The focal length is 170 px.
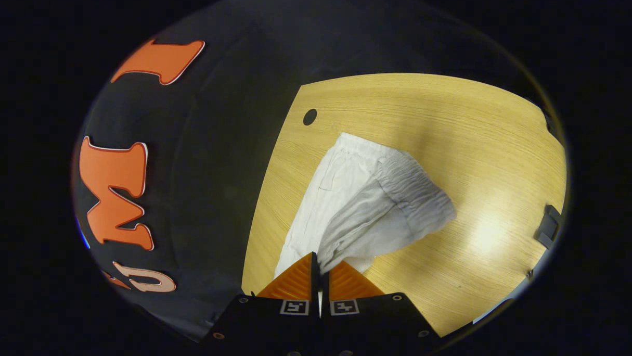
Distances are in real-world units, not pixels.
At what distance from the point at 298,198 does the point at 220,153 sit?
276 mm

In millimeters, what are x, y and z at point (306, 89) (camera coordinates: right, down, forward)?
(-31, -335, 485)

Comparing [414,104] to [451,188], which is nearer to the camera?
[451,188]

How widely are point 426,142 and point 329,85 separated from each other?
1.113 feet

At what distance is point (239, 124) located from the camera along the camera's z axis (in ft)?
1.417

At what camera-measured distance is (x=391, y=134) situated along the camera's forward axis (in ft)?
0.807

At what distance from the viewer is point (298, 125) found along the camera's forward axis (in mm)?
459

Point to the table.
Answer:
[451, 122]

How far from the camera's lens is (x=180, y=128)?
301 mm

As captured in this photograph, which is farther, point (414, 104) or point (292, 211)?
point (292, 211)

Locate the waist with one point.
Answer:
[414, 190]

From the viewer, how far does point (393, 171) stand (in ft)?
0.692

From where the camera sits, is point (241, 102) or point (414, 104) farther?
point (241, 102)

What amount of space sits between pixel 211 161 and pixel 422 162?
50.1 cm

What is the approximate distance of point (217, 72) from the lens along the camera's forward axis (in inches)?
11.46

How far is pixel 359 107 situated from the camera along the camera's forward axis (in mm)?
307

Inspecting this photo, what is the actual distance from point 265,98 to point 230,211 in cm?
43.8

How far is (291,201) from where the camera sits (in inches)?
15.96

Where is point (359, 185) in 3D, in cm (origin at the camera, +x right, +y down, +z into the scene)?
(7.0, 1.3, 25.8)
